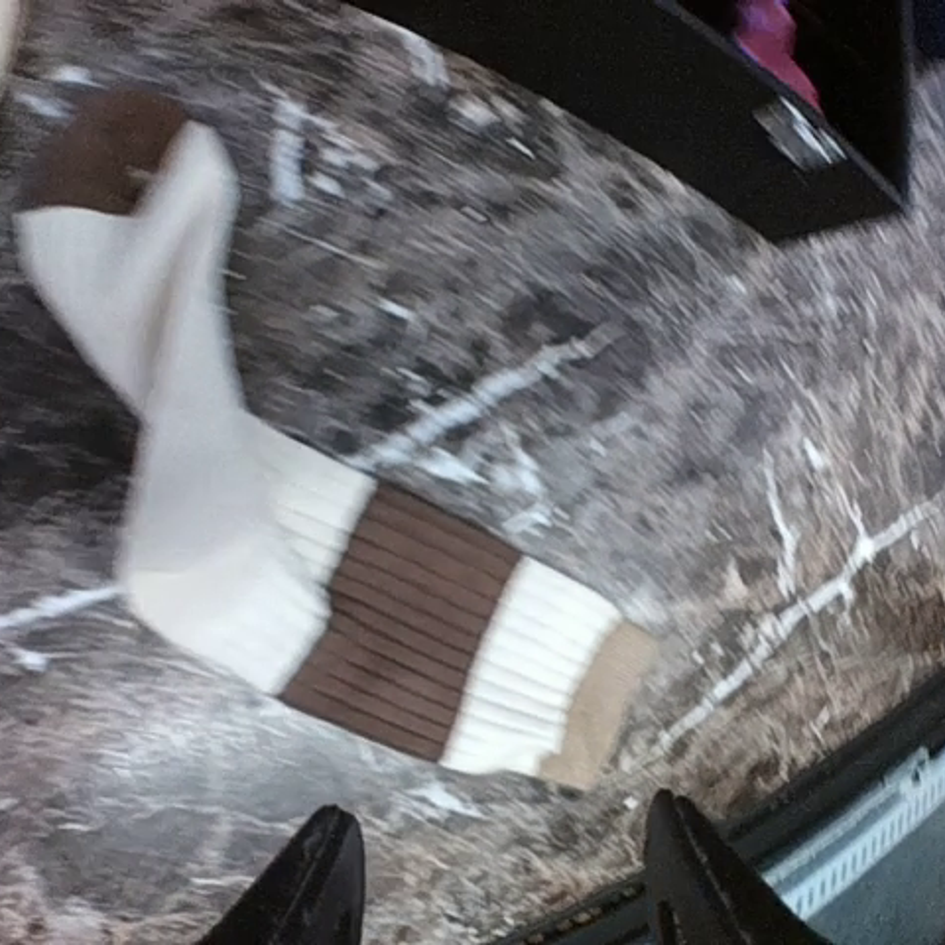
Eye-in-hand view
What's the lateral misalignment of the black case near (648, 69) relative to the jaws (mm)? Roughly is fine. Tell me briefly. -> That's 53 mm right.
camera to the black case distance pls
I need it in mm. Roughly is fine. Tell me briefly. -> Estimated at 200 mm.
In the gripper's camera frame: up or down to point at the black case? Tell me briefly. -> Looks like up.
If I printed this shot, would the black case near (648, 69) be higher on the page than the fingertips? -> Yes.
